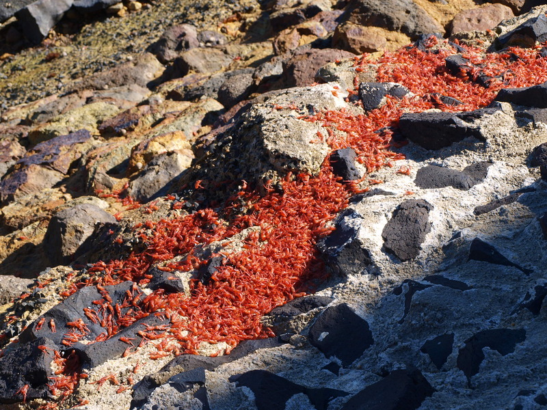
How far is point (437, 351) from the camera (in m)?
4.32
